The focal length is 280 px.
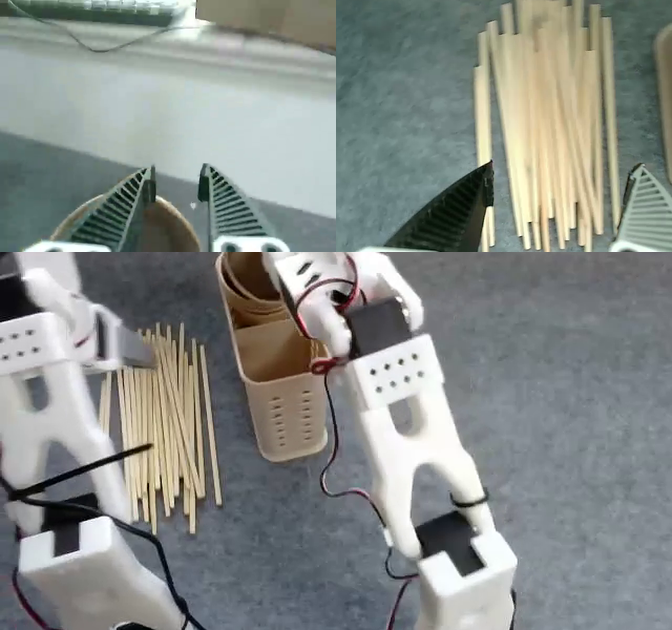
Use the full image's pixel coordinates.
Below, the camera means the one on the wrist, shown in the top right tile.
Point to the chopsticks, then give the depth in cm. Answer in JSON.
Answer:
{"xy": [549, 122], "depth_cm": 24.1}

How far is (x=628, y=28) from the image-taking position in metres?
0.228

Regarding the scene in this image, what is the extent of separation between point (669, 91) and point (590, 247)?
0.152 meters

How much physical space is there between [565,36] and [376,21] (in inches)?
6.14

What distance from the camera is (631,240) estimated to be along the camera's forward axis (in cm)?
8.4

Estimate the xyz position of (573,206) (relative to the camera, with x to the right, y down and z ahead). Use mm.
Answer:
(61, 71, 247)

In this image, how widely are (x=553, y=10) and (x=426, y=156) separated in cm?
16.6

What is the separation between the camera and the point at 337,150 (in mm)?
254

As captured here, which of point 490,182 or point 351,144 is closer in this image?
point 490,182

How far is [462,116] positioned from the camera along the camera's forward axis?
0.246 meters

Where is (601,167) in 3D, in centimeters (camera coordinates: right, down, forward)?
(8.6, 3.7, 24.6)

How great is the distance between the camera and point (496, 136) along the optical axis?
9.75 inches

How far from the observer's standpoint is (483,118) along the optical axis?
0.242m

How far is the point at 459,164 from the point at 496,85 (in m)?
0.079

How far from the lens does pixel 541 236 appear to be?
25.7 centimetres

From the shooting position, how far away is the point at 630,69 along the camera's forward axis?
0.768 ft

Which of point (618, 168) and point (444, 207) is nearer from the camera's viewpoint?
point (444, 207)
